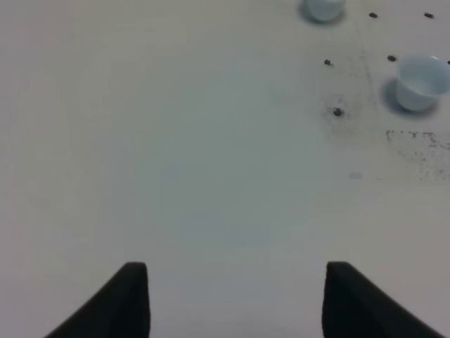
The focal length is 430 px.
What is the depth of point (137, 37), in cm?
50.5
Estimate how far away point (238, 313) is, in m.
0.336
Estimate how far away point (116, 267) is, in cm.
35.2
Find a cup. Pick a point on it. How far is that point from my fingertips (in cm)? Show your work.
Where the fingertips would meet: pixel (240, 275), depth ≈ 12.4 cm
Cup: pixel (422, 75), depth ≈ 44.8 cm
Ahead = object depth − fingertip depth = 44.8 − 12.4 = 32.4 cm
Right of the fingertips ≈ 19.8 cm
Down from the fingertips ≈ -13.0 cm
Distance = √(ahead² + right² + down²) = √(32.4² + 19.8² + (-13.0)²) = 40.1 cm
